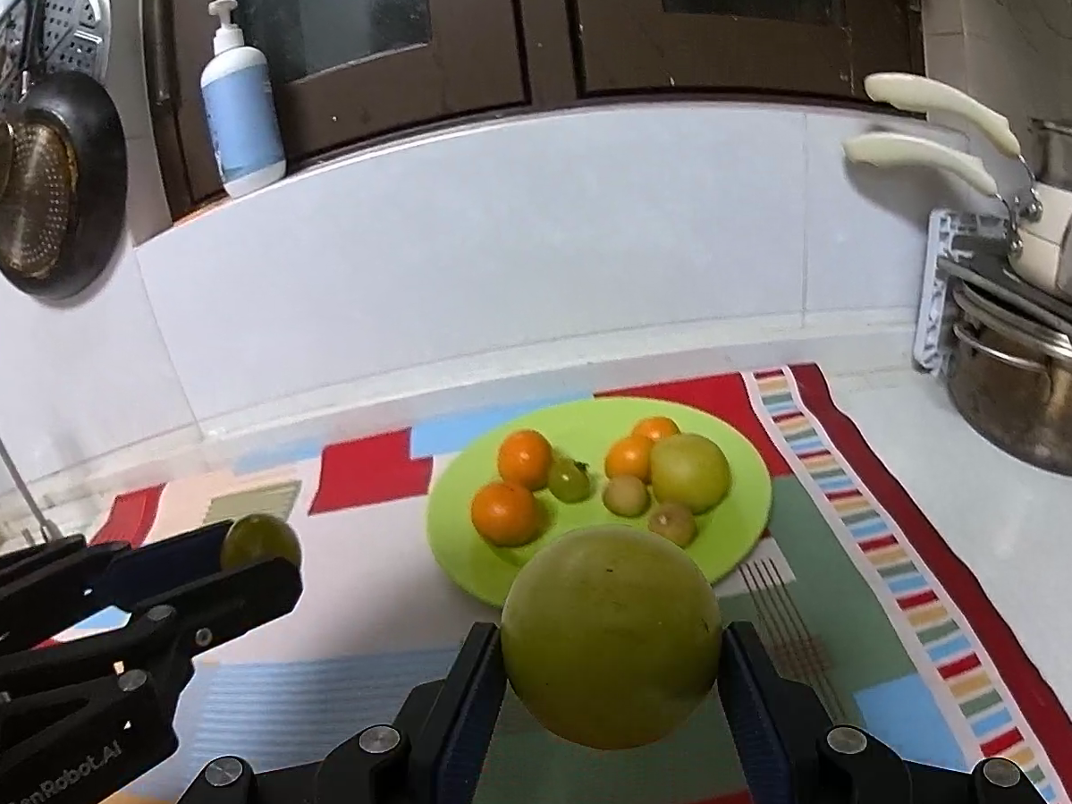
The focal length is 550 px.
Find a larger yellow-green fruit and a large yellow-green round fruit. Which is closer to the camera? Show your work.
Larger yellow-green fruit: pixel (611, 627), depth ≈ 9.7 cm
Large yellow-green round fruit: pixel (690, 469), depth ≈ 32.0 cm
Compare the depths: 9.7 < 32.0
Closer to the camera: larger yellow-green fruit
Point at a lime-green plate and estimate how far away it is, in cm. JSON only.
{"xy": [581, 429], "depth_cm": 42.1}
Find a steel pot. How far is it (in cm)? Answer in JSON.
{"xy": [1042, 401], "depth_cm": 32.0}
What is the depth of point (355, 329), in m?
0.41
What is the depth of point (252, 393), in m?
0.43
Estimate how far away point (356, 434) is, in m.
0.45
